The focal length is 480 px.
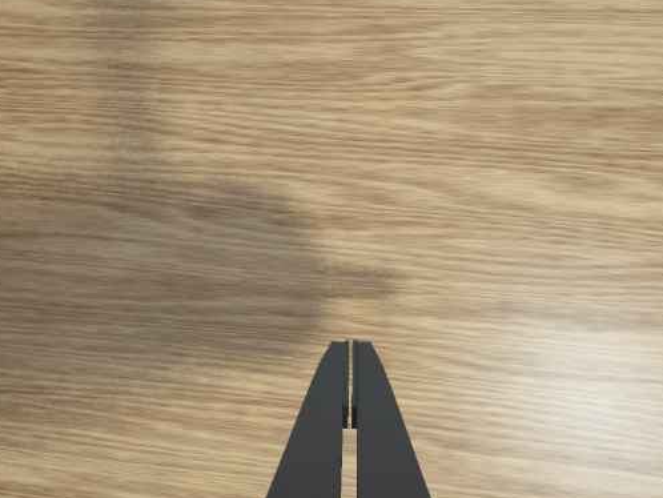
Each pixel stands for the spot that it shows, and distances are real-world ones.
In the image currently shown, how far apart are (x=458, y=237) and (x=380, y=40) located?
0.086 meters

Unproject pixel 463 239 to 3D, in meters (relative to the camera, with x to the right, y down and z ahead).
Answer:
(0.054, -0.004, 0.190)

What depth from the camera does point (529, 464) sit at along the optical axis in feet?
0.629

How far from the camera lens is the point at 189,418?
0.214 m

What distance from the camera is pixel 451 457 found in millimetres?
197

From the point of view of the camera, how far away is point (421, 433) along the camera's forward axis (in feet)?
0.649

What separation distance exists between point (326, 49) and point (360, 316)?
11.0 centimetres

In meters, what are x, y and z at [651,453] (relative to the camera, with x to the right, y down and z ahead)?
(0.126, 0.080, 0.184)

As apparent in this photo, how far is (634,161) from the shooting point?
0.178 meters

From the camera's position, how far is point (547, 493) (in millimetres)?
191

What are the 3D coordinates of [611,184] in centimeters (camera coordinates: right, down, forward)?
(10.9, -2.5, 18.0)

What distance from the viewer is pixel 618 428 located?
0.608 ft

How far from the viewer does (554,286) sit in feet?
0.609

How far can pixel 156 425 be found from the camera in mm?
216
